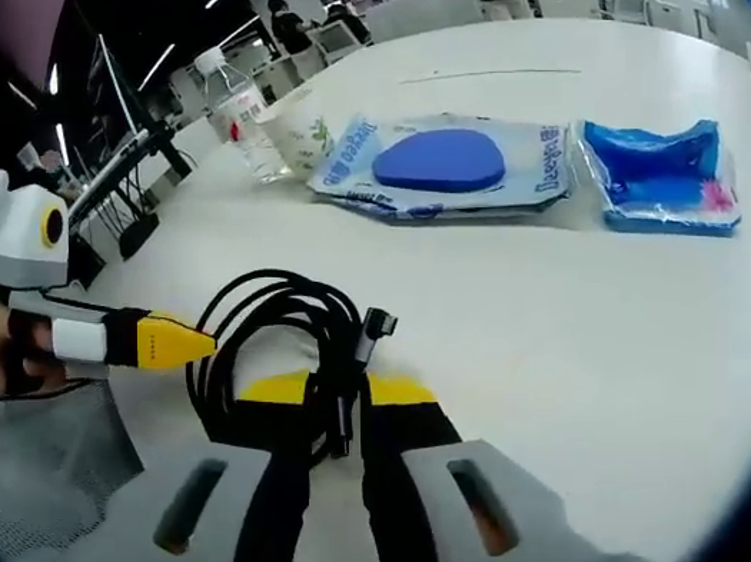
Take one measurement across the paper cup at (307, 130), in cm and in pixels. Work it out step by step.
Physical size ≈ 5.5 cm
Opposite edges: (278, 151), (324, 118)
Apparent size = sqrt((324 - 278)^2 + (151 - 118)^2) = 57 px
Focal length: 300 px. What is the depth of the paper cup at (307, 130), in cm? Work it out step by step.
Distance from the camera = focal length * physical size / apparent size = 300 * 5.5 / 57 = 28.9 cm
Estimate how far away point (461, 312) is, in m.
0.138
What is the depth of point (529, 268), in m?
0.135
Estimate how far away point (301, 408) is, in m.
0.077
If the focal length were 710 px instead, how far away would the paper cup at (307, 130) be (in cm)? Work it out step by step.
Distance from the camera = focal length * physical size / apparent size = 710 * 5.5 / 57 = 68.5 cm
